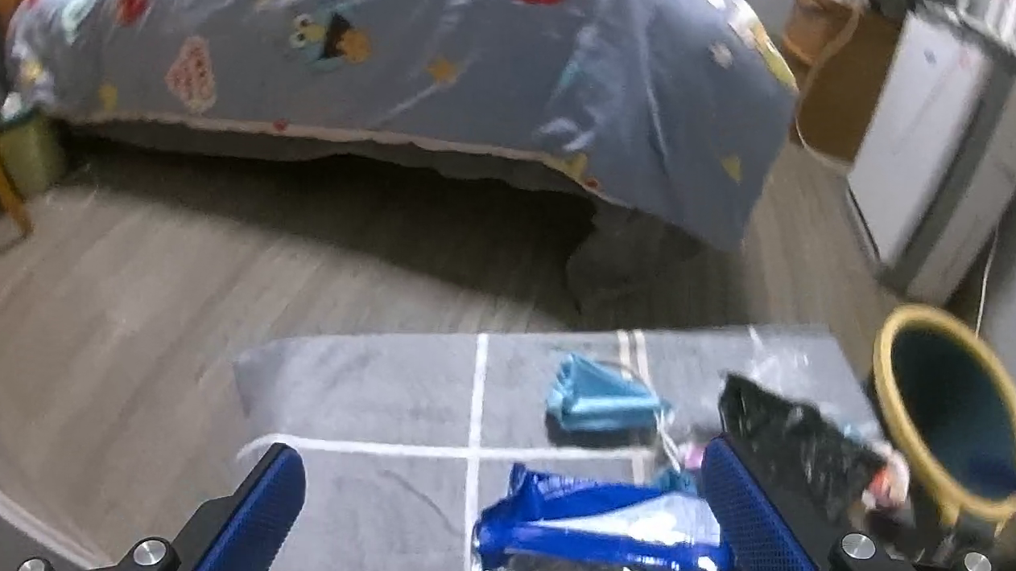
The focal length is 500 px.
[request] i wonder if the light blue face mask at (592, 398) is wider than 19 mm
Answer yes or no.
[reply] Yes.
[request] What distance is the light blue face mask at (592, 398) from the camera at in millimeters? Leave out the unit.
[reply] 333
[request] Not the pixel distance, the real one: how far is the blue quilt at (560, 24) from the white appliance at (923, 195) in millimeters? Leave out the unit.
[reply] 785
